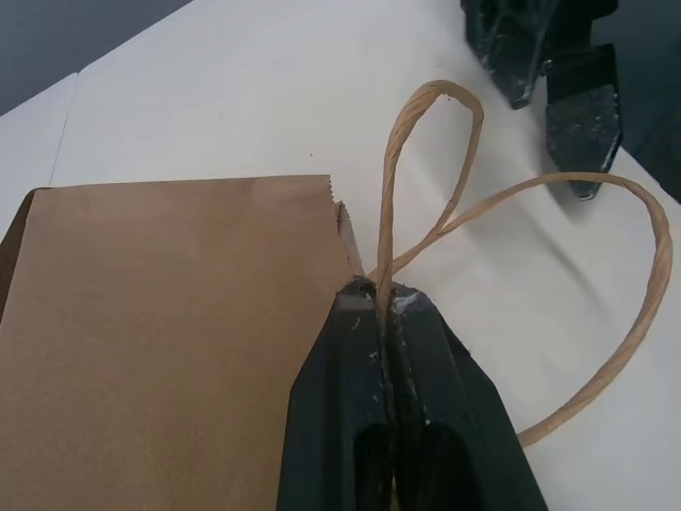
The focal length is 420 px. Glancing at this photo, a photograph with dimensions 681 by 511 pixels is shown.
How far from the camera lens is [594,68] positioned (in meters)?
0.175

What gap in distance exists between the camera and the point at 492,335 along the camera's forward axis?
0.547ft

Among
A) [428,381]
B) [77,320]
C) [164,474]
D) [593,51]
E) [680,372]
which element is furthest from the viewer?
[593,51]

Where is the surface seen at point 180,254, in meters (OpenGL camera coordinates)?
(-0.047, 0.001, -0.124)

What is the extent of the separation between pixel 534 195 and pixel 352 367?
0.158 metres

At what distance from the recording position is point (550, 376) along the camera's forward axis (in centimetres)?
15.1

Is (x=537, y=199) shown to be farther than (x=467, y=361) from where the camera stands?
Yes

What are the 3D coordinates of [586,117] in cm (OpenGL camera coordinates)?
(10.2, 5.9, -17.2)

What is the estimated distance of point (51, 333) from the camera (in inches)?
4.33

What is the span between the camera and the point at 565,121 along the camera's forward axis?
177 millimetres

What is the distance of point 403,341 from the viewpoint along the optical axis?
7.0 centimetres

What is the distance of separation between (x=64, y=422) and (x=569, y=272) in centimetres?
17.5

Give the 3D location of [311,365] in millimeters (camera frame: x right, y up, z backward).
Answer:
(-5, -17, -67)

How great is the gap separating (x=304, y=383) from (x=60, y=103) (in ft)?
1.821

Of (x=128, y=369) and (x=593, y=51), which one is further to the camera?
(x=593, y=51)

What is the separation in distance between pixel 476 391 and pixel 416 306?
1.9cm

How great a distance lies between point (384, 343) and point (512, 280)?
121mm

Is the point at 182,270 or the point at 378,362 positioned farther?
the point at 182,270

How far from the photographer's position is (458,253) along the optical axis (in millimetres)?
188

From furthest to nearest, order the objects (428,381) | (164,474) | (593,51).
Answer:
(593,51)
(164,474)
(428,381)

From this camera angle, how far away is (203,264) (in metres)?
0.123

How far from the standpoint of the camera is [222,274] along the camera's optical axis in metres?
0.122
